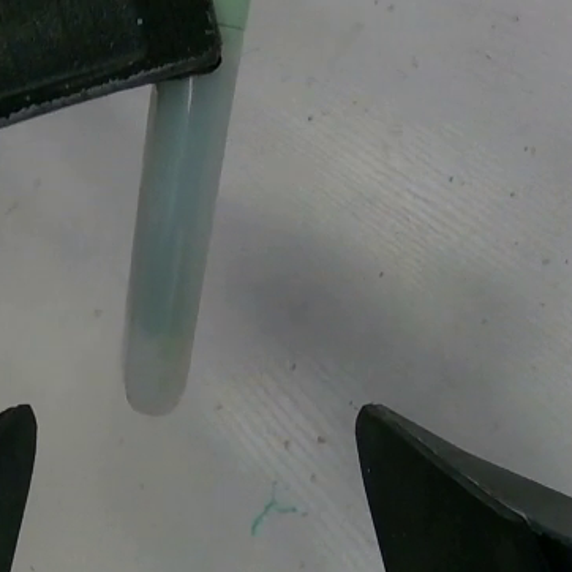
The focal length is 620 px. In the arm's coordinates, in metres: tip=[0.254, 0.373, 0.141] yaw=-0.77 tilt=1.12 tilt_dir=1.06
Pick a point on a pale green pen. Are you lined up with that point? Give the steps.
Pale green pen: pixel (190, 111)
Going straight down, the gripper lands at: (194, 394)
Gap right in the picture ≈ 0.023 m
Gap up in the picture ≈ 0.046 m
Picture right, in the arm's axes = (cos(yaw), sin(yaw)) = (cos(-0.77), sin(-0.77)) = (0.718, -0.696)
Picture up, in the arm's axes = (-sin(yaw), cos(yaw)) = (0.696, 0.718)
Move = gap right × picture right + gap up × picture up = 0.023 × (0.718, -0.696) + 0.046 × (0.696, 0.718) = (0.049, 0.017) m
New position = tip + move = (0.254, 0.373) + (0.049, 0.017) = (0.303, 0.390) m
Distance to move = √(0.049² + 0.017²) = 0.052 m
Lined up (within 0.02 m)? 0.052 ≥ 0.02, so no
